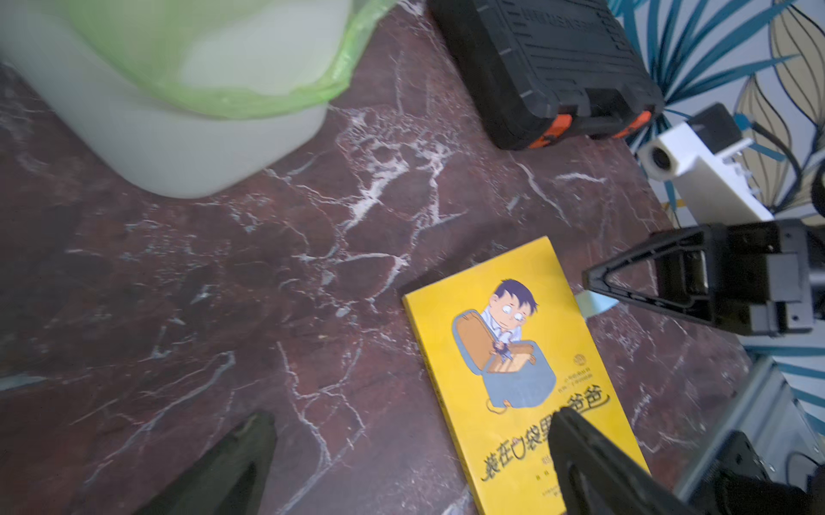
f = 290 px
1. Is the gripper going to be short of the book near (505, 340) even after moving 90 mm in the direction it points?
yes
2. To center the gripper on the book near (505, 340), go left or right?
right
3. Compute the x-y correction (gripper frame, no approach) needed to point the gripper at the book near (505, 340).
right: 94 mm, down: 112 mm
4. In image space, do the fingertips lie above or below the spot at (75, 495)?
above
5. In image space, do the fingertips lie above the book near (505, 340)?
no
